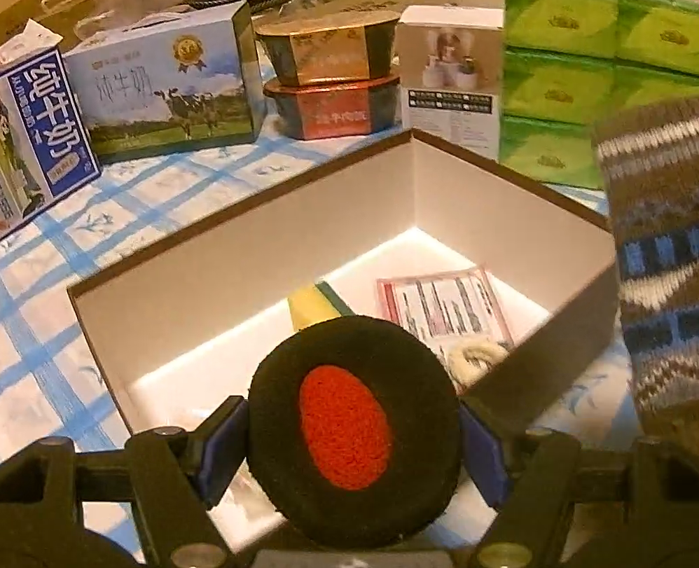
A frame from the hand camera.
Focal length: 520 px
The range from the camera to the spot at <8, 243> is 63.2 centimetres.
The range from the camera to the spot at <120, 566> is 5.5 centimetres.
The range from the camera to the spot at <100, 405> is 40.8 centimetres.
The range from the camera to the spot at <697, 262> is 16.0 centimetres.
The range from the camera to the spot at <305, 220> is 45.7 centimetres.
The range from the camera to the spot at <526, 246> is 43.7 centimetres.
